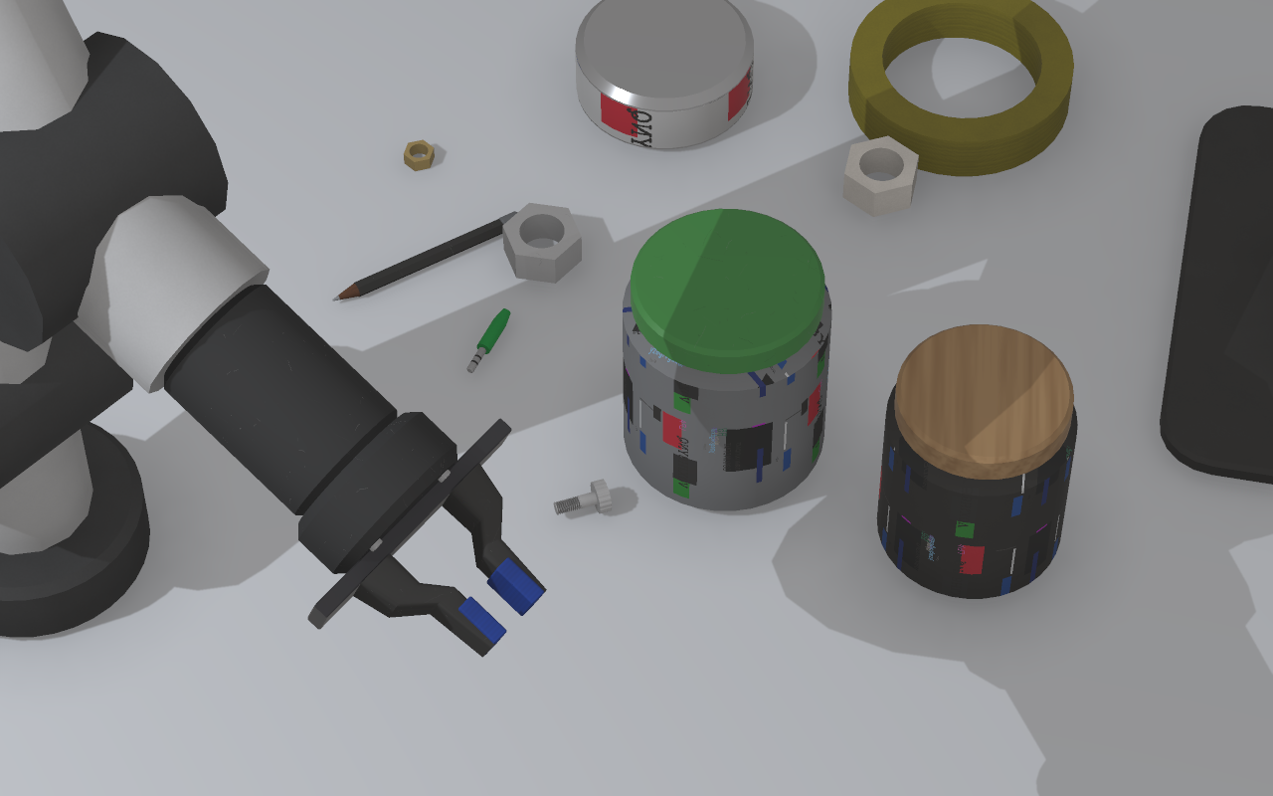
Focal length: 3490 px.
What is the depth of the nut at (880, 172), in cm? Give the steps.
Actual span ≈ 3.9 cm
Opposite edges: (876, 215), (884, 136)
Span in pixels = √((884 - 876)² + (215 - 136)²) = 79 px
Distance from the camera = focal length · actual span / span in pixels = 3490 · 3.9 / 79 = 172.3 cm
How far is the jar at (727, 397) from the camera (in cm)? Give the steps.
Actual span ≈ 13.2 cm
Opposite edges: (727, 209), (727, 510)
Span in pixels = 510 - 209 = 301 px
Distance from the camera = focal length · actual span / span in pixels = 3490 · 13.2 / 301 = 153.0 cm
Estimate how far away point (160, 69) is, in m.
1.185
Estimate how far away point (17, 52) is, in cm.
116.4
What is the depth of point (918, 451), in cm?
143.7
